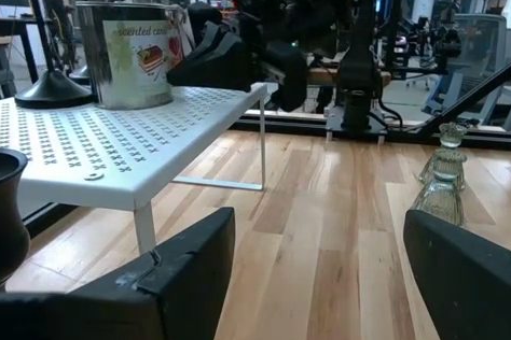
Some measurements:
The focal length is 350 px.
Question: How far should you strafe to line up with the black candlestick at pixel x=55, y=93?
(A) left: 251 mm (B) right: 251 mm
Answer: A

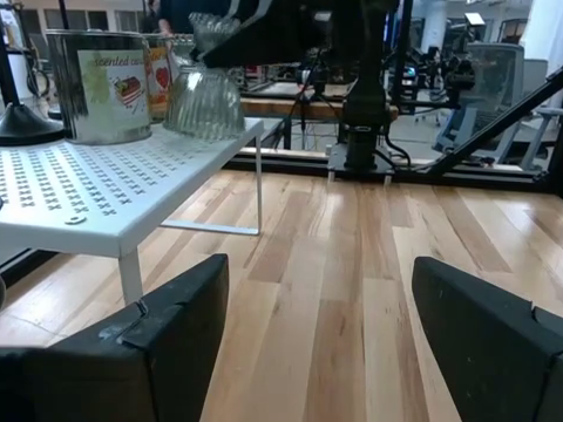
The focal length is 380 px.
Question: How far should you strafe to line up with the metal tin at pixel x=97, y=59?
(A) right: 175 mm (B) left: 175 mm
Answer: B

